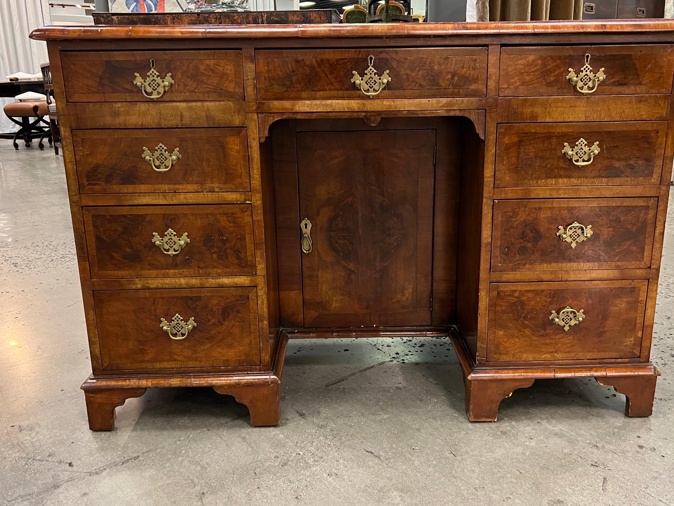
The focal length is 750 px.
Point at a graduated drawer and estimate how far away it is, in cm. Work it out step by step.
Pixel: (392, 61)
Endpoints: (256, 74), (487, 72)
Size in pixels = sqrt((487 - 256)^2 + (74 - 72)^2) = 231 px
Physical size: about 42.6 cm
Depth = focal length * physical size / size in pixels = 750 * 42.6 / 231 = 138.3 cm
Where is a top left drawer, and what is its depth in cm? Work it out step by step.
Pixel: (154, 76)
Endpoints: (64, 76), (240, 76)
Size in pixels = 240 - 64 = 176 px
Physical size: about 32.1 cm
Depth = focal length * physical size / size in pixels = 750 * 32.1 / 176 = 136.8 cm
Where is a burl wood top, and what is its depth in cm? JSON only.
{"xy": [362, 28], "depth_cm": 134.2}
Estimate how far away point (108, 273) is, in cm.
145.6
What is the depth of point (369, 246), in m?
1.747
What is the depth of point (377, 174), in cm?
169.8
